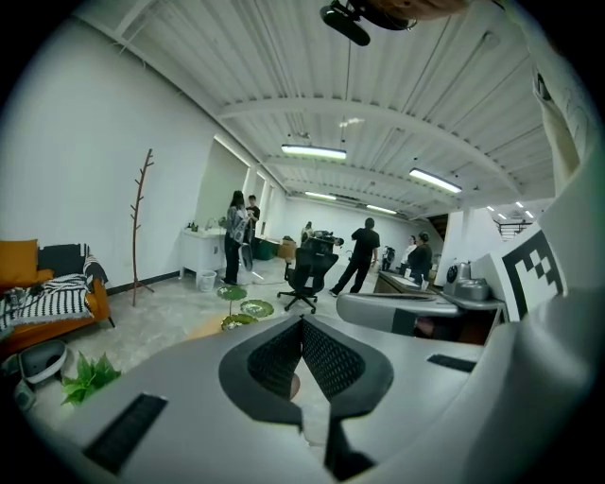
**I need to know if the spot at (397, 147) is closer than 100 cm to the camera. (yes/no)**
No.

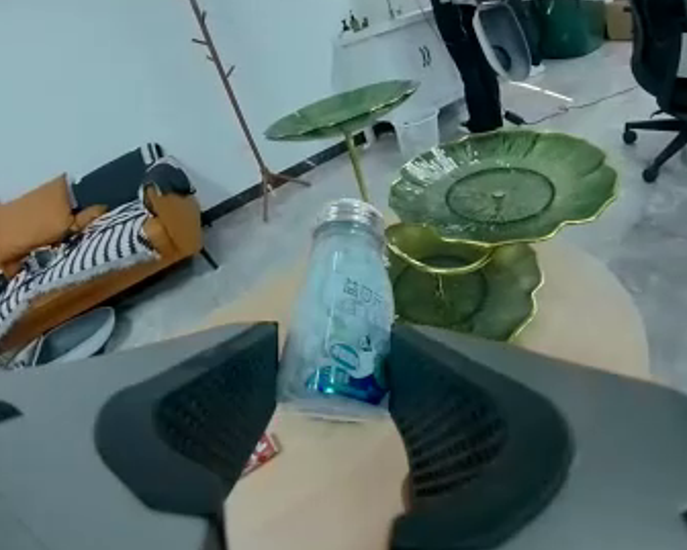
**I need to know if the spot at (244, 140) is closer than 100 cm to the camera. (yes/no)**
No.

